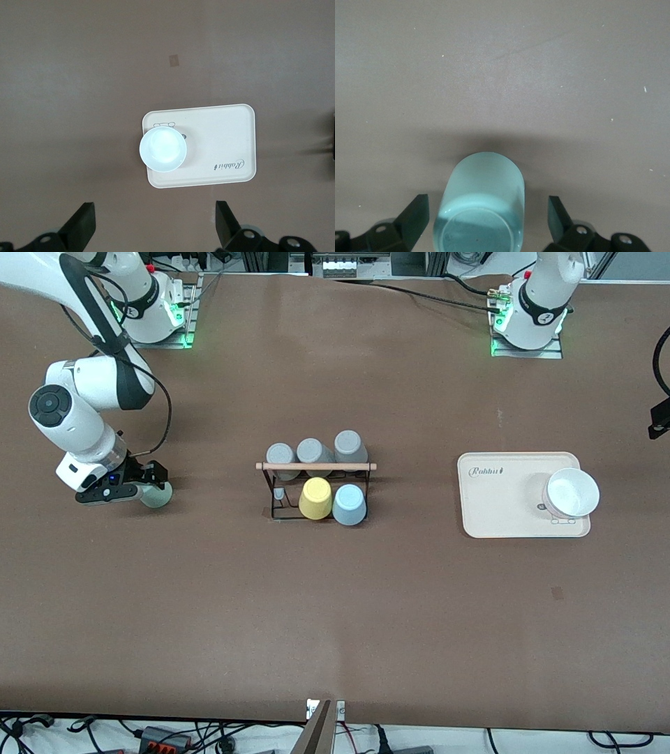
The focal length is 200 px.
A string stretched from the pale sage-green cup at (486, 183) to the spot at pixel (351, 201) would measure seventeen centimetres.
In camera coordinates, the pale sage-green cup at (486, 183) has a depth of fourteen centimetres.
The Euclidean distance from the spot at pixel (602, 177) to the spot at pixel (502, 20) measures eighteen centimetres.
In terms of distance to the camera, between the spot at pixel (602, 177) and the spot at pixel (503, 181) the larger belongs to the spot at pixel (602, 177).
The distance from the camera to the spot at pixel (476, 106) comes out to twenty centimetres.
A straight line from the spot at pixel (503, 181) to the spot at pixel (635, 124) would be fourteen centimetres long.
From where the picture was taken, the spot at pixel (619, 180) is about twenty centimetres away.
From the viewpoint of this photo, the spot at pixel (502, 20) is nineteen centimetres away.
